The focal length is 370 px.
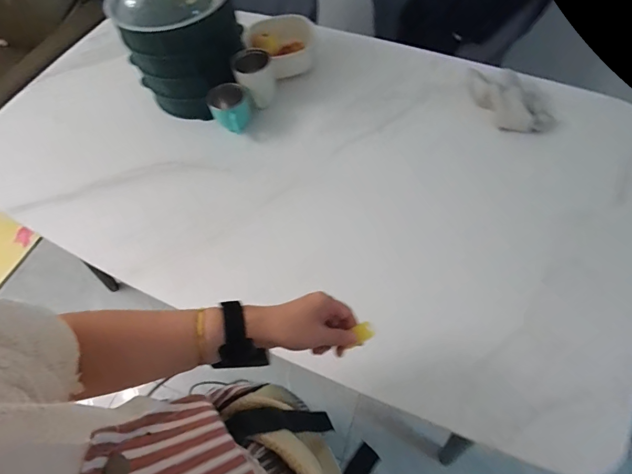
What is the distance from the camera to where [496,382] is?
20.70 inches

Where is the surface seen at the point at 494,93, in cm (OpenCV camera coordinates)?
(35.4, -28.6, 74.4)

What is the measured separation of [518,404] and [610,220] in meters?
0.347

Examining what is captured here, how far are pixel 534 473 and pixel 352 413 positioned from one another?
51.3 cm

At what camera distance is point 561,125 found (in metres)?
0.713

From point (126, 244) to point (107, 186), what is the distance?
0.133 meters

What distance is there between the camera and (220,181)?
76.0 centimetres

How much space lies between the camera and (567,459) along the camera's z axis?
0.475 meters

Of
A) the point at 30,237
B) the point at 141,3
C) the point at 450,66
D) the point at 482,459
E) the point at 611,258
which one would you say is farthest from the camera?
the point at 30,237

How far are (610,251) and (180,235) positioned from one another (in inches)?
29.60

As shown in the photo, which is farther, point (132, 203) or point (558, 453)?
point (132, 203)

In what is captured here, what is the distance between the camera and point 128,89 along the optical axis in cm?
89.4

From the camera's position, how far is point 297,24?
2.729 ft

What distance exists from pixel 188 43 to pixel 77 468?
0.679 m

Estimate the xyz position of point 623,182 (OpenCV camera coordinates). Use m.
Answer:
(0.525, -0.093, 0.642)

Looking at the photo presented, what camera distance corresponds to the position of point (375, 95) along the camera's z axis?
2.588 feet

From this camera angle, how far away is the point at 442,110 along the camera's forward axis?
0.782 metres

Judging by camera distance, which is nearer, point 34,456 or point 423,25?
point 34,456

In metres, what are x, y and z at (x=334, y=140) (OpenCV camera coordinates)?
(0.035, -0.198, 0.755)

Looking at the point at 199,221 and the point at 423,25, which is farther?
the point at 423,25

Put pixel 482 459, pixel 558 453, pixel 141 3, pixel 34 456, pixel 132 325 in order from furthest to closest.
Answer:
pixel 482 459
pixel 141 3
pixel 558 453
pixel 132 325
pixel 34 456

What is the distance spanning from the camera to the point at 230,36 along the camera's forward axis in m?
0.705

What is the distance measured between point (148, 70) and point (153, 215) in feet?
0.959
